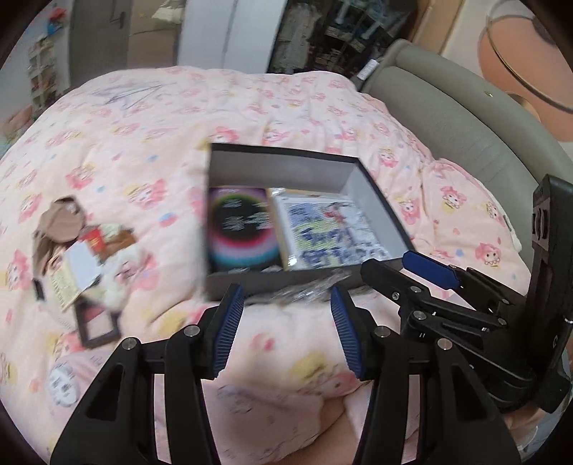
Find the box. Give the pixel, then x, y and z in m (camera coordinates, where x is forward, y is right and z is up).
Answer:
(379, 211), at (0.369, 0.170, 0.040)

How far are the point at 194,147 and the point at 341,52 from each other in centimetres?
190.9

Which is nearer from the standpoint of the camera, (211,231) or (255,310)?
(255,310)

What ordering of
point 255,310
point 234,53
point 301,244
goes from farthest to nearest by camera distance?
point 234,53
point 301,244
point 255,310

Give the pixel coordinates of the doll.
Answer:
(124,272)

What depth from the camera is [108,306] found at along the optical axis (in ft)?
0.654

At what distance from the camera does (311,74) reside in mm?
964

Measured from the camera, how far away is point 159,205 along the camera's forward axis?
34.7cm

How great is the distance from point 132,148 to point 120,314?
392 mm

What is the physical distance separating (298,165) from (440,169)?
0.490 meters

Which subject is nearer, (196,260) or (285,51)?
(196,260)

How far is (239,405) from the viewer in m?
0.166

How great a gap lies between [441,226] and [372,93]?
3.557 feet

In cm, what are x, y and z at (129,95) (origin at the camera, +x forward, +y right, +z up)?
(58.0, -61.2, 54.6)

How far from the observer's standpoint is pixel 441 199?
0.470 meters

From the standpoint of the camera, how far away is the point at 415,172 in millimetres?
560

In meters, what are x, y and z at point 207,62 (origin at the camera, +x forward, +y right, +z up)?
(1.307, -0.628, 1.391)

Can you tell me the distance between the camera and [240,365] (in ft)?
0.644

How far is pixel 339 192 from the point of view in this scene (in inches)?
19.08
